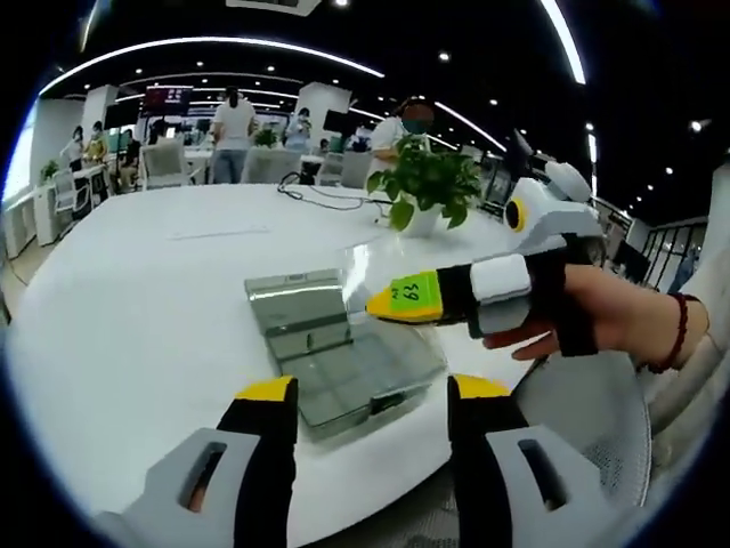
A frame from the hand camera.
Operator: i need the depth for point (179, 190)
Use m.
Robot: 0.716 metres
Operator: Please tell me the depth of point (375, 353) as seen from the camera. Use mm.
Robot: 287 millimetres
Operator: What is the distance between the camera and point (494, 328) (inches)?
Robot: 4.8 inches
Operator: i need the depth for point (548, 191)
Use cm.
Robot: 13.3 centimetres
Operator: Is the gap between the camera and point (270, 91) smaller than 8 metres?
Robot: yes
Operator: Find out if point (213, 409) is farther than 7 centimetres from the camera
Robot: yes
